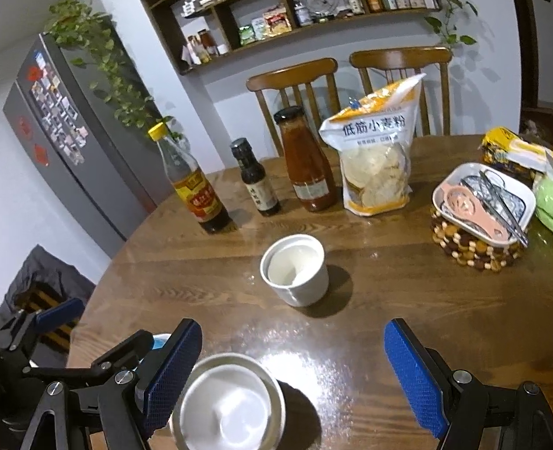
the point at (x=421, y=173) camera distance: 45.0 cm
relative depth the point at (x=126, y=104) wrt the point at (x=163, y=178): -29.9 cm
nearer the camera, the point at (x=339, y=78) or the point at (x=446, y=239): the point at (x=446, y=239)
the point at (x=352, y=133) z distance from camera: 35.7 cm
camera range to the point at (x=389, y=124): 33.3 cm
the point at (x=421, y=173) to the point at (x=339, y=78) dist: 96.3 cm
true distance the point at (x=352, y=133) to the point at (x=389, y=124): 5.5 cm
